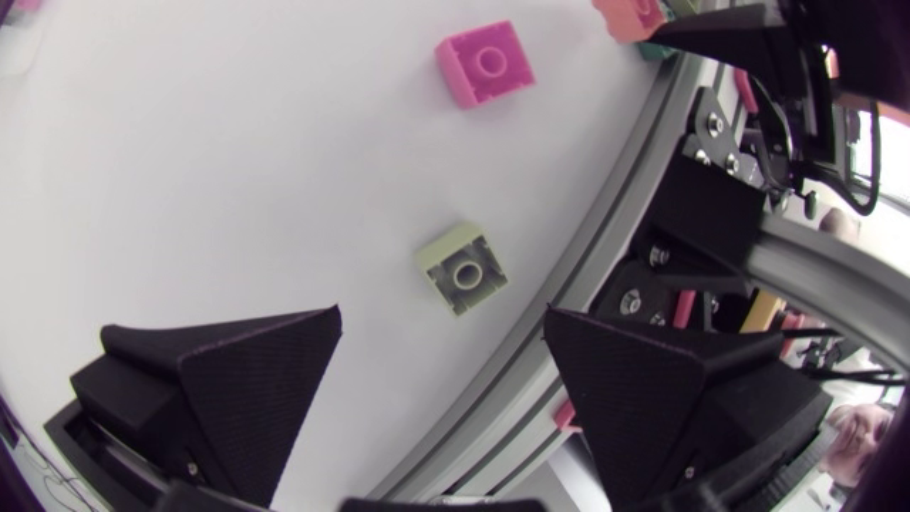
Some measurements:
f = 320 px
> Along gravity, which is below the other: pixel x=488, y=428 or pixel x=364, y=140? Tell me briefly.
The one that's lower is pixel x=364, y=140.
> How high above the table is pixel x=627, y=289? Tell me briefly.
Pixel x=627, y=289 is 4.5 cm above the table.
